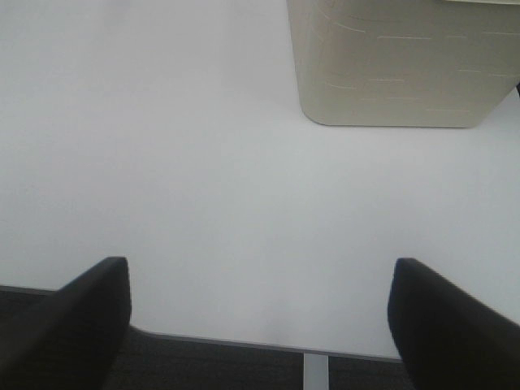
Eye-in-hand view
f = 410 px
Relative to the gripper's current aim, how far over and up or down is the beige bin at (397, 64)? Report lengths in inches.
Right 5.1 inches, up 1.5 inches
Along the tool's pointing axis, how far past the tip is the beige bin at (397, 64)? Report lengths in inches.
11.0 inches
